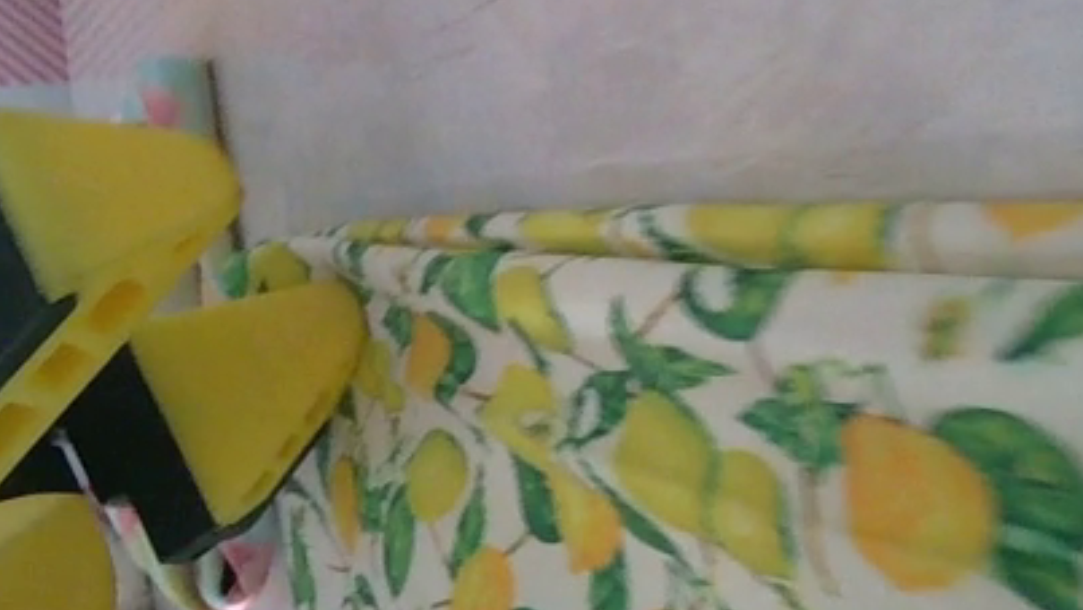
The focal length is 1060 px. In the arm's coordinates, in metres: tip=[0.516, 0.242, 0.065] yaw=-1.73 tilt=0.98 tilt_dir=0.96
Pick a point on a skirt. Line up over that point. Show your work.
Skirt: pixel (842, 495)
Going straight down, the gripper lands at: (917, 445)
Offset right in the image ≈ -0.012 m
Offset up in the image ≈ -0.010 m
Image right, in the arm's axes = (cos(yaw), sin(yaw)) = (cos(-1.73), sin(-1.73)) = (-0.159, -0.987)
Image up, in the arm's axes = (-sin(yaw), cos(yaw)) = (0.987, -0.159)
Move = offset right × image right + offset up × image up = -0.012 × (-0.159, -0.987) + (-0.010) × (0.987, -0.159) = (-0.008, 0.013) m
New position = tip + move = (0.516, 0.242) + (-0.008, 0.013) = (0.508, 0.255) m
Distance to move = √((-0.008)² + 0.013²) = 0.015 m
Lined up to begin with (within 0.02 m)? 0.015 < 0.02, so yes
